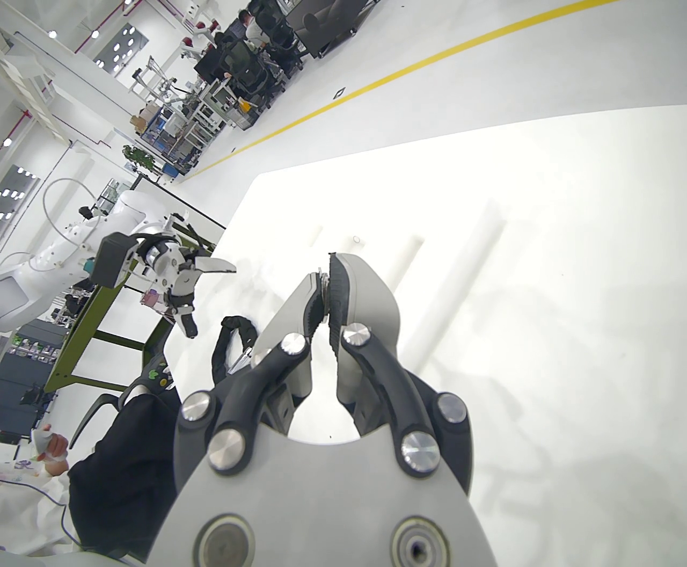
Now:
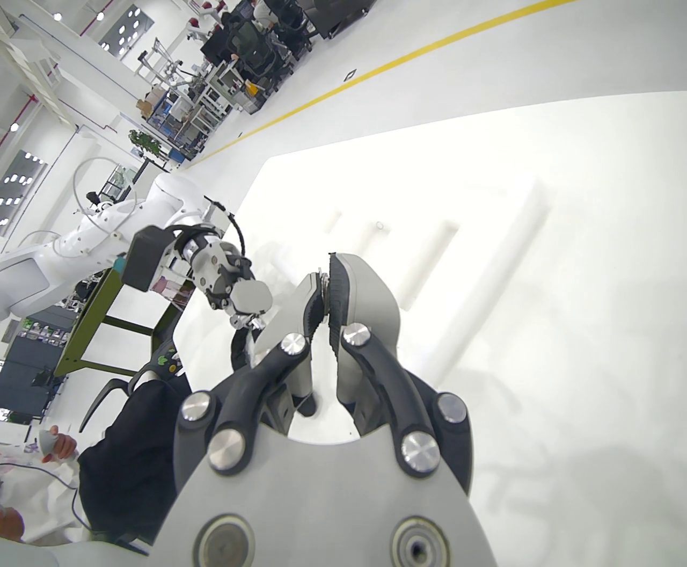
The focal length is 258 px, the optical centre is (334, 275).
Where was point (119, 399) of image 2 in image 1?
[110, 414]
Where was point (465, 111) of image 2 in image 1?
[448, 127]
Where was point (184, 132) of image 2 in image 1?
[178, 147]
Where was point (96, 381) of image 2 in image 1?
[87, 397]
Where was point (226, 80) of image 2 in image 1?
[220, 97]
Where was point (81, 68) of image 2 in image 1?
[75, 85]
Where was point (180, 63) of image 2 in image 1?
[174, 80]
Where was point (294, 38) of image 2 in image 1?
[285, 58]
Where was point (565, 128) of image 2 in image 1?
[521, 147]
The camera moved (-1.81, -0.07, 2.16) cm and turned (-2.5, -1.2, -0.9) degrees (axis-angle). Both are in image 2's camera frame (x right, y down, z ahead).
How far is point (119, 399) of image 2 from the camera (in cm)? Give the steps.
In image 1: (110, 414)
Lens distortion: too large to triangulate
Depth by eye ≈ 249.7 cm
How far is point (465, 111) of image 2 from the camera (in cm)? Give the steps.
In image 1: (448, 127)
Lens distortion: too large to triangulate
Depth by eye ≈ 115.1 cm
